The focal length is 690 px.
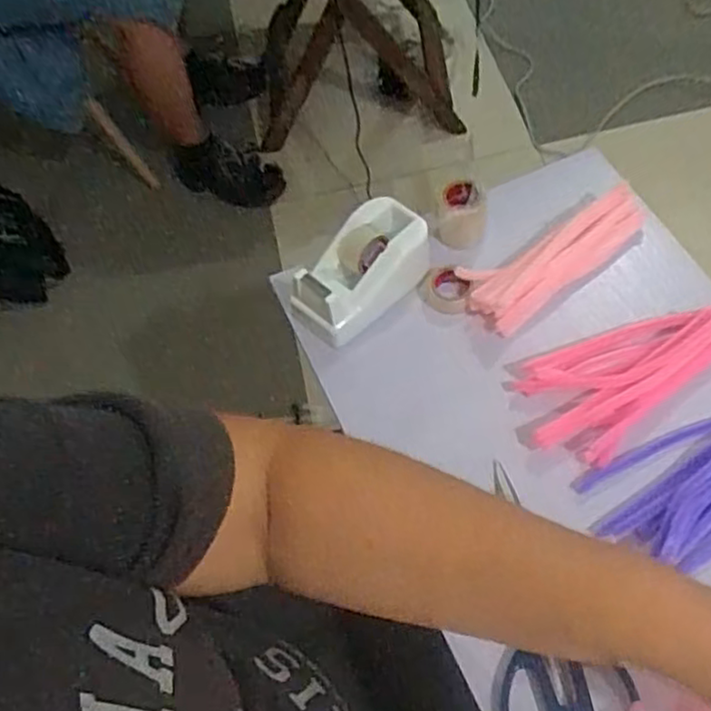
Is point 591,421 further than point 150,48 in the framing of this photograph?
No

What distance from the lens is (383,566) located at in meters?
0.31

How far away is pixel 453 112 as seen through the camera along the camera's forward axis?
5.158 feet

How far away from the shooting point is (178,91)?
140.4 centimetres

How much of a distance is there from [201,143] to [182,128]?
44mm

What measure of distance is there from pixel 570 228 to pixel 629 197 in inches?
2.06

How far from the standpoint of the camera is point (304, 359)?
471mm

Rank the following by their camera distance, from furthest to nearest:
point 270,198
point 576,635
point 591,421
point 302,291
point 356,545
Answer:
point 270,198 > point 302,291 > point 591,421 > point 356,545 > point 576,635

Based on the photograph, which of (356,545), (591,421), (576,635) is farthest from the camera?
(591,421)

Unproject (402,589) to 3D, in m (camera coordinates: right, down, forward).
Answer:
(0.021, 0.106, 0.305)

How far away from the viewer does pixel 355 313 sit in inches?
18.25

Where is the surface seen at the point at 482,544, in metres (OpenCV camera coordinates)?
(0.055, 0.082, 0.287)

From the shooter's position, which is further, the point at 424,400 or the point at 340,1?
the point at 340,1

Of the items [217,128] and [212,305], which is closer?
[212,305]

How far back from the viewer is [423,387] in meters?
0.46

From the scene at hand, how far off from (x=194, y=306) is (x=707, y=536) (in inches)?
44.24

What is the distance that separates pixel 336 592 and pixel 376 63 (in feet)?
5.00

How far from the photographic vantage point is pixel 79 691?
234mm

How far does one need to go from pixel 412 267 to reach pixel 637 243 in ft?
0.55

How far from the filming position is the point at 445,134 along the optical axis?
5.159 ft

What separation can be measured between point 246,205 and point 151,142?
215mm

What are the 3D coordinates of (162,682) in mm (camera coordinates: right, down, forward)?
(-73, 125, 264)

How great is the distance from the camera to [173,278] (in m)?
1.36
